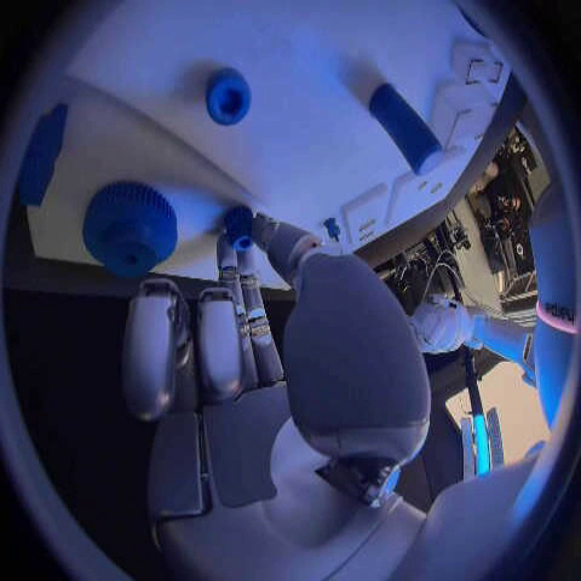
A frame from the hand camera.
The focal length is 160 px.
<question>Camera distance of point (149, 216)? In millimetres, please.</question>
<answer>67 millimetres</answer>
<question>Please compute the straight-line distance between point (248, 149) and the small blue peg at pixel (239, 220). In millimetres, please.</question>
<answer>50 millimetres</answer>
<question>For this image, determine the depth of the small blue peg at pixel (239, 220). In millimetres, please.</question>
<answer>115 millimetres</answer>
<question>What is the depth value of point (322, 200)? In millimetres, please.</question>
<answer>137 millimetres</answer>
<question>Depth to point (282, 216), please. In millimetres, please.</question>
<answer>139 millimetres</answer>
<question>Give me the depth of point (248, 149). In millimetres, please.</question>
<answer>70 millimetres</answer>
